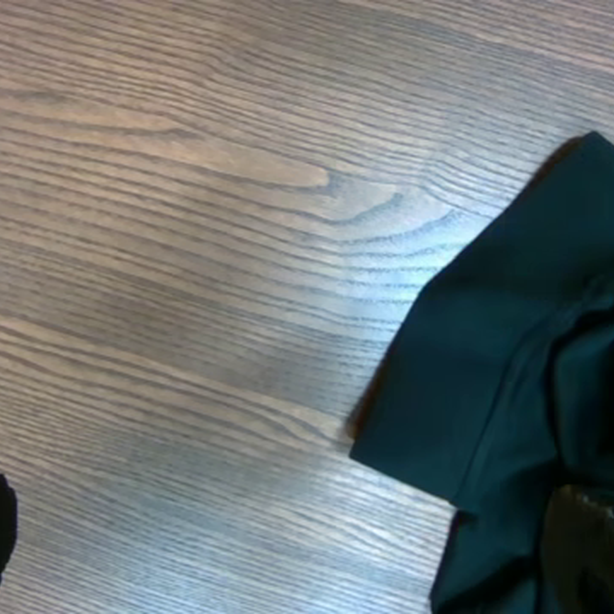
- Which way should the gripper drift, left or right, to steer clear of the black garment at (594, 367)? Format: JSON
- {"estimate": "left"}
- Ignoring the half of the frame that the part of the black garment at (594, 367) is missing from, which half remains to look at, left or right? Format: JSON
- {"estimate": "right"}
